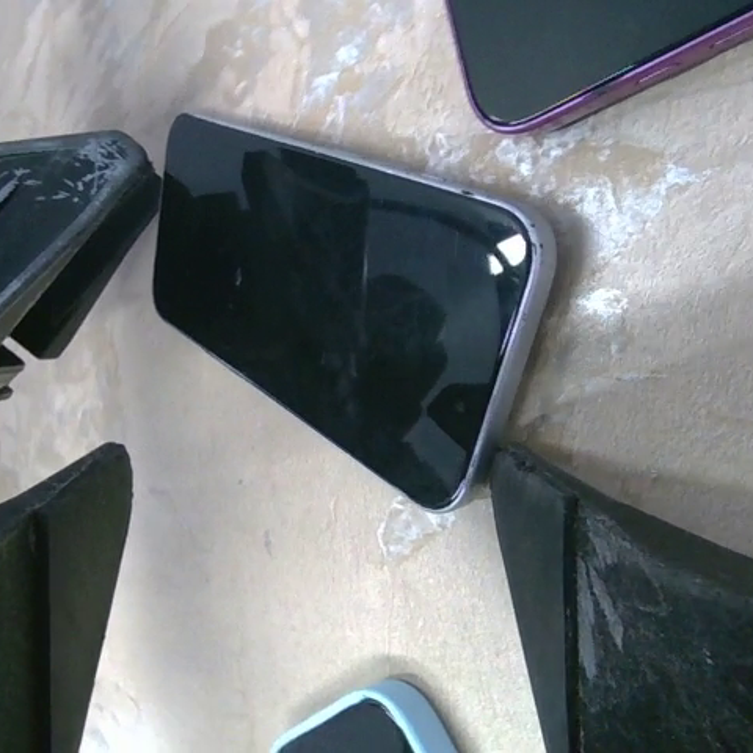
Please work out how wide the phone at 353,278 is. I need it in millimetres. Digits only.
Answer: 67
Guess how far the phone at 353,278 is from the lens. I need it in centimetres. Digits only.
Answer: 16.3
